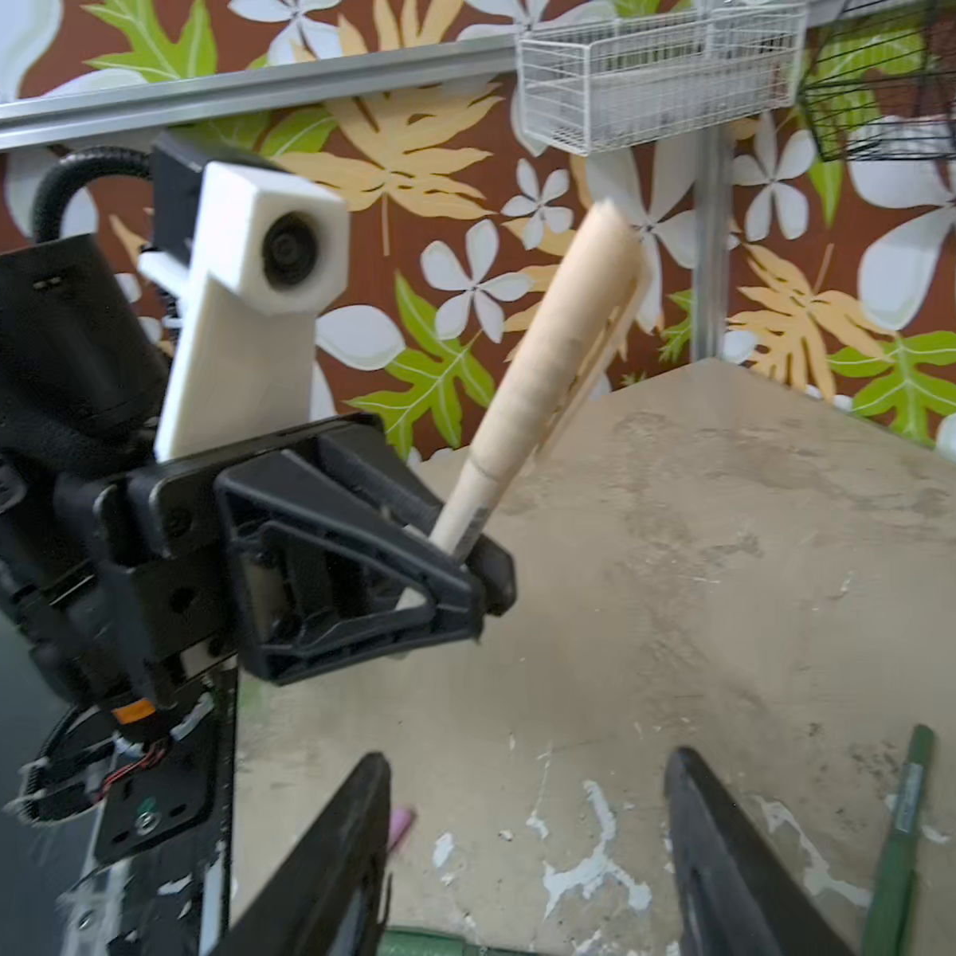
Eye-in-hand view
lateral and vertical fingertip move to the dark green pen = Right by 0.180 metres; down by 0.211 metres
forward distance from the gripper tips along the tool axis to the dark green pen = 0.080 metres
